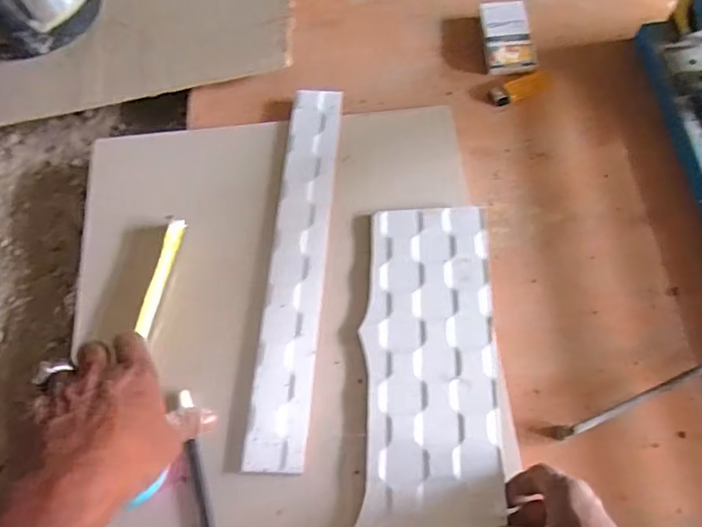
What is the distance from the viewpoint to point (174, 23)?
67.9 cm

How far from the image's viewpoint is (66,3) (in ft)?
2.141

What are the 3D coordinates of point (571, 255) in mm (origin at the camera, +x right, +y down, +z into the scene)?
(224, -8, 552)

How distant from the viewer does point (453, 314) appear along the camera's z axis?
1.679ft

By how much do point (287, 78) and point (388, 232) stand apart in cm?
21.6

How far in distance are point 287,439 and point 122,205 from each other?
292mm

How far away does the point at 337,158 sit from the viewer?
1.946 feet

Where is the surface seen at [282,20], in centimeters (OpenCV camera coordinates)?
(-7.7, -27.8, 65.1)

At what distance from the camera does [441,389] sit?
0.488 meters

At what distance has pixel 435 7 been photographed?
2.220 ft

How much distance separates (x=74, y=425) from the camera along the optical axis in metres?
0.344

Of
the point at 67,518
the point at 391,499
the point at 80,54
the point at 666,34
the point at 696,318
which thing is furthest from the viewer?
the point at 80,54

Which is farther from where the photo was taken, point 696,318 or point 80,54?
point 80,54

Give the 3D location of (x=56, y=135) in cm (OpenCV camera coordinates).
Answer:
(-33.1, -14.5, 67.2)

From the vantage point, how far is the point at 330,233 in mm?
557

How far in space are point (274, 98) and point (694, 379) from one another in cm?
51.0

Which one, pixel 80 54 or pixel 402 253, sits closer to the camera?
pixel 402 253

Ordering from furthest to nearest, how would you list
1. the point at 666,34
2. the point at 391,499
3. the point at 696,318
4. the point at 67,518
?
the point at 666,34 → the point at 696,318 → the point at 391,499 → the point at 67,518

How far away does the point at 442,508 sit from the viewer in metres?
0.452

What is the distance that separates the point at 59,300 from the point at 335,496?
0.342 m

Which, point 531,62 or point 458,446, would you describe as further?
point 531,62

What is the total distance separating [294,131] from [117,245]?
211 millimetres

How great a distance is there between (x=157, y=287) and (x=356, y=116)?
27.9 cm
